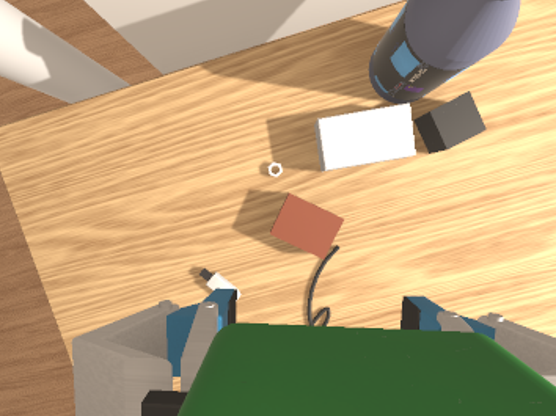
**From the camera's point of view, is the bottle at (459, 13) or the plug at (217, 281) farther away?**
The plug is further away.

**From where this photo was taken, how far away is the block at (307, 226)? Roughly is fine.**
316 mm, roughly.

**In three-dimensional space, how far apart are the plug at (217, 281) and the block at (307, 226)? Roughly is fine.**
Close to 108 mm.

**Checking: how far is the point at (344, 76) from my camera right now? Roughly is fine.**
About 334 mm from the camera.

